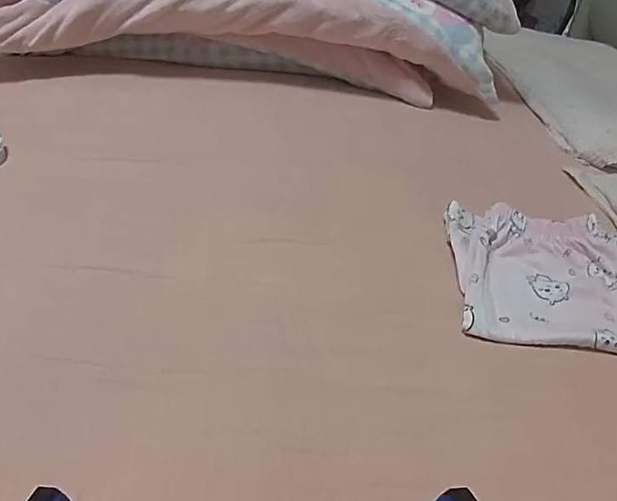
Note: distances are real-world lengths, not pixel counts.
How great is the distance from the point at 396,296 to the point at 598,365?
188 mm

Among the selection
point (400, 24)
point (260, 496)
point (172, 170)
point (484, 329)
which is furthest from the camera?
point (400, 24)

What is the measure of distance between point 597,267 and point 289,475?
37.0cm

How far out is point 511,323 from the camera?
423 mm

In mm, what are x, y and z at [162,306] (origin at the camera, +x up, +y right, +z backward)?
(-42, -114, -407)

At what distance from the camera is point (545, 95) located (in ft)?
2.725

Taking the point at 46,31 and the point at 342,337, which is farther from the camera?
the point at 46,31

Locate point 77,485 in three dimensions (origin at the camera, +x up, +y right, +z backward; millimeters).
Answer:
(-141, -141, -282)

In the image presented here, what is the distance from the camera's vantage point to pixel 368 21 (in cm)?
67.8

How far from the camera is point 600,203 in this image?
60.5cm

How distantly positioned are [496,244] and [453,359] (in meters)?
0.147

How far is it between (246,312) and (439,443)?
0.176m

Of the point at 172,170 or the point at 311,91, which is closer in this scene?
the point at 172,170

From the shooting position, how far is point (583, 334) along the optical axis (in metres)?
0.417

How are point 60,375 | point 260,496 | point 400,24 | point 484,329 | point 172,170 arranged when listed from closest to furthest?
point 260,496
point 60,375
point 484,329
point 172,170
point 400,24

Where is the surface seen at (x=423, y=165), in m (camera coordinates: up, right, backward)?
(0.103, 0.137, -0.623)

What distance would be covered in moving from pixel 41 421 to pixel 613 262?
53.1 cm

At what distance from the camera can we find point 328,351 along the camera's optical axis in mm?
387

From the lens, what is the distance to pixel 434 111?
0.755m

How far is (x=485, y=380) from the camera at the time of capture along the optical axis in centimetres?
38.1

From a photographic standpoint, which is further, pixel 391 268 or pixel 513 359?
pixel 391 268

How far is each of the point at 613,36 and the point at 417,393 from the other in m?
1.158

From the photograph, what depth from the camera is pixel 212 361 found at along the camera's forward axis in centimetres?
36.9
